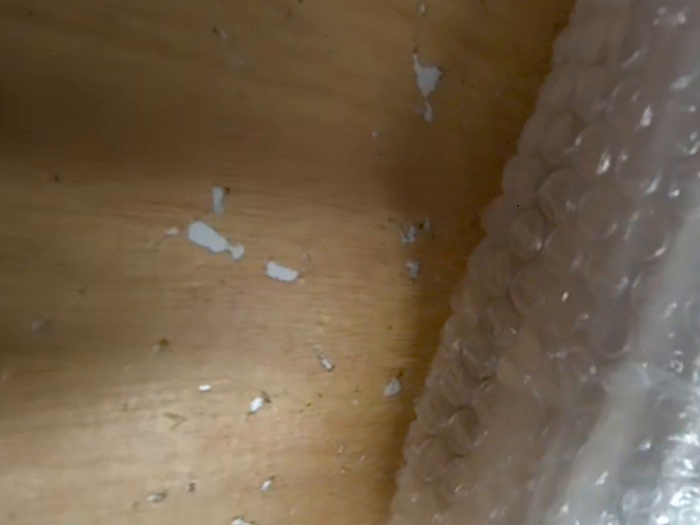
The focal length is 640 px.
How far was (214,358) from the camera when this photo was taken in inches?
6.28

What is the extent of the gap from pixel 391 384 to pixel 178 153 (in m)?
0.071

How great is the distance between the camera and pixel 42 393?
0.150m

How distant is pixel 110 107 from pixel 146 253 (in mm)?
26

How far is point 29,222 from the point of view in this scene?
0.473 ft

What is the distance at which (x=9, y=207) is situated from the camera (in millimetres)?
143

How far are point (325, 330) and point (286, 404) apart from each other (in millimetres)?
20

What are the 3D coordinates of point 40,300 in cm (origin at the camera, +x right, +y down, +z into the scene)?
(-5.5, 0.8, 14.7)

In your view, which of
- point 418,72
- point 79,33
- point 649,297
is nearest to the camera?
point 649,297

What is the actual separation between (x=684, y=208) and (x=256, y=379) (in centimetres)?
10.5

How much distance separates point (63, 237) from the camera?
0.479ft

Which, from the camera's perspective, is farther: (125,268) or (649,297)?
(125,268)

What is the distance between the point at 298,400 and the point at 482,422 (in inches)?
1.87

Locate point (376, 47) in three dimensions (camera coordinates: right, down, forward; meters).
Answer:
(0.008, -0.045, 0.158)

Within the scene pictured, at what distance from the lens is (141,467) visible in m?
0.159

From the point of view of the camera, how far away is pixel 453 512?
0.471ft

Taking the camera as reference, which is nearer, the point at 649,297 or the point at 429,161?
the point at 649,297

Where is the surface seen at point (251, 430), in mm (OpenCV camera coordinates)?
(-22, 39, 166)

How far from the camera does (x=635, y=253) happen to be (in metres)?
0.122

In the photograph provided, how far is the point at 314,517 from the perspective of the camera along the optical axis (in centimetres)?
17.7

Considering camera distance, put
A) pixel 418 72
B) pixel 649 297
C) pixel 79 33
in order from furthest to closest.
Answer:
1. pixel 418 72
2. pixel 79 33
3. pixel 649 297

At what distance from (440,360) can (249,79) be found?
7.4cm
